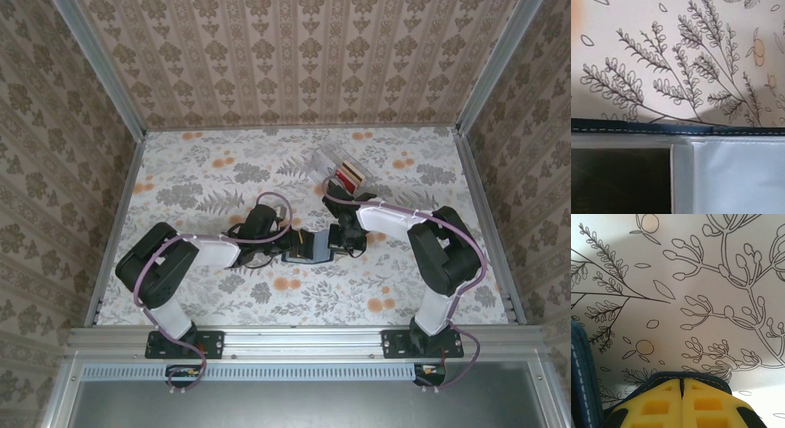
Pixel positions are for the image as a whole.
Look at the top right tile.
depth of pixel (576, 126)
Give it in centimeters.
around 10.2 centimeters

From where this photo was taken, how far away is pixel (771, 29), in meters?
around 0.200 meters

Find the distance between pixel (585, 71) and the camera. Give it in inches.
around 4.4 inches

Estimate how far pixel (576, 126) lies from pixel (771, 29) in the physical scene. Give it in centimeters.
around 13.4 centimeters

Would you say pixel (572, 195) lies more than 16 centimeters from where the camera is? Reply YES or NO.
NO

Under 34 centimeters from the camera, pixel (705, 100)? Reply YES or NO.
YES

